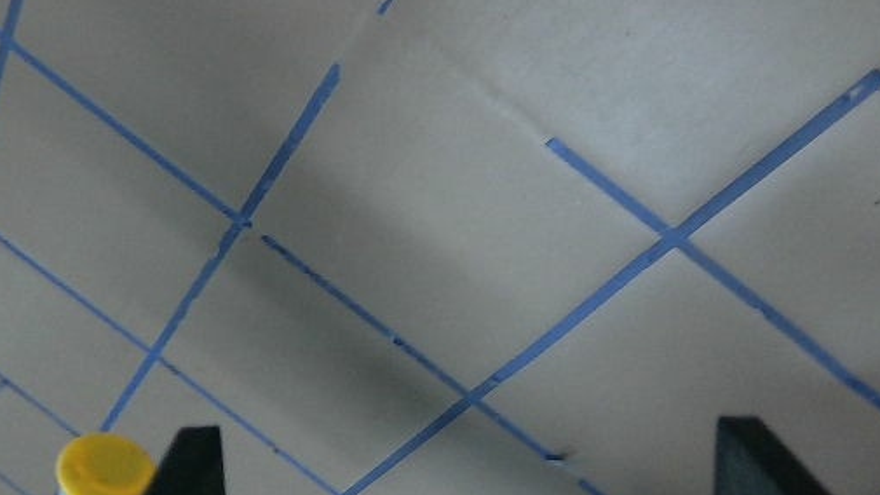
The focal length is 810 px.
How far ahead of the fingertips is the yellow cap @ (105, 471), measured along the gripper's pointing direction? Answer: 0.238 m
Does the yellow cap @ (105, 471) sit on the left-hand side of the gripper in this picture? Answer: Yes
